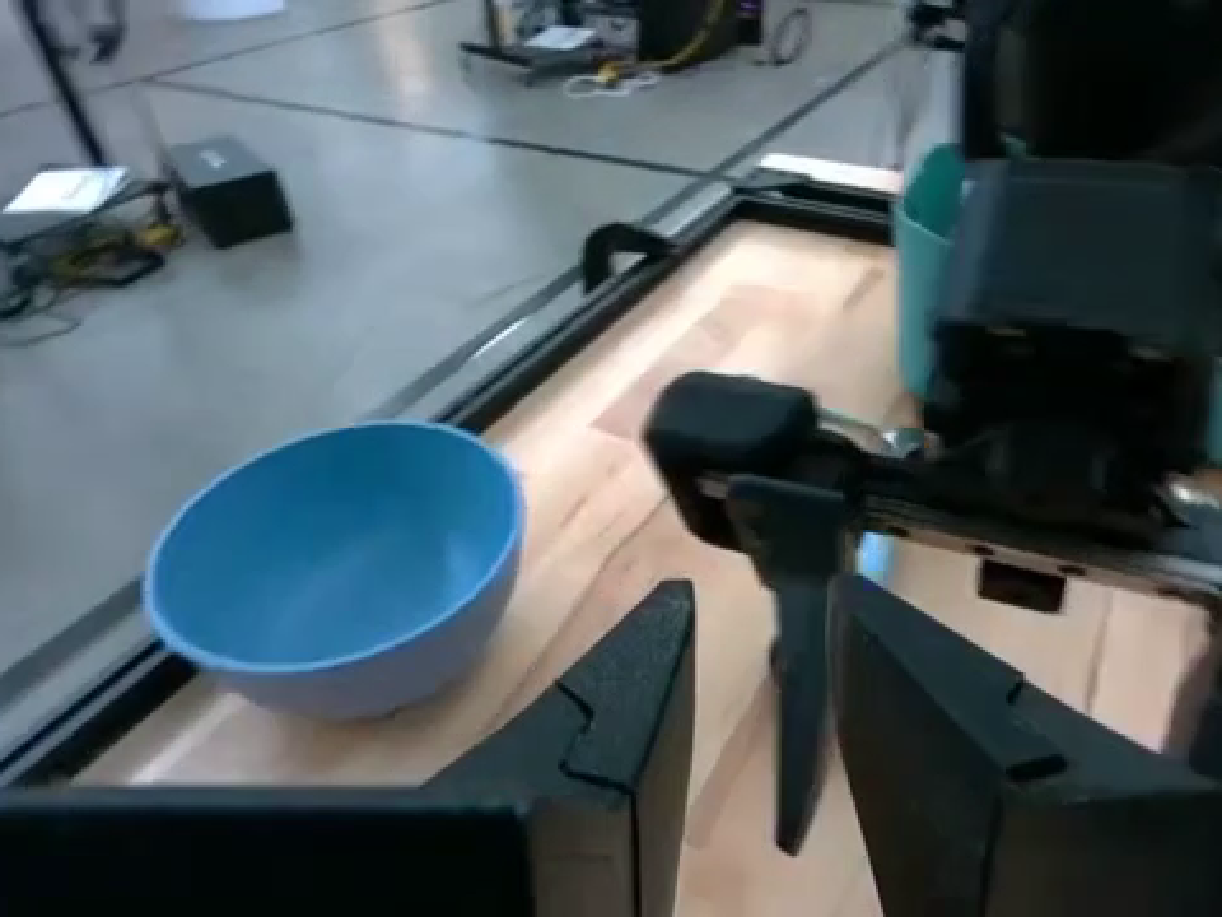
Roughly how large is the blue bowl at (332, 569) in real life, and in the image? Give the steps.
True span ≈ 14.5 cm
Opposite edges: (148, 570), (515, 570)
Span in the image = 515 - 148 = 367 px
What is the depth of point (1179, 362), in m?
0.14
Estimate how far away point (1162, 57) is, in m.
0.16
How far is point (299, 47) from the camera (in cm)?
501.5
